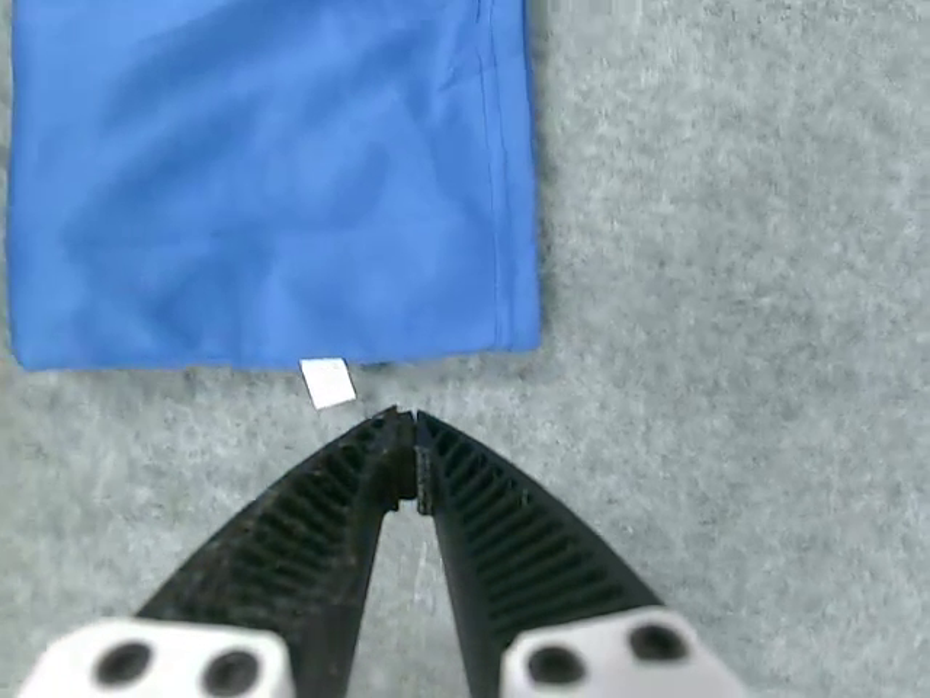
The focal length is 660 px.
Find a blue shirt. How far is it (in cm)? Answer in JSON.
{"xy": [278, 173], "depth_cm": 23.6}
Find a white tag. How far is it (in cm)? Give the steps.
Location: (329, 381)
Endpoints: (307, 386), (348, 372)
Span in pixels = sqrt((348 - 307)^2 + (386 - 372)^2) = 43 px
True span: about 1.7 cm
Distance from the camera = focal length * true span / span in pixels = 660 * 1.7 / 43 = 26.1 cm
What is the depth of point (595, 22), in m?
0.266
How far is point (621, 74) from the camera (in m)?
0.269
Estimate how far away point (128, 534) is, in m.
0.247
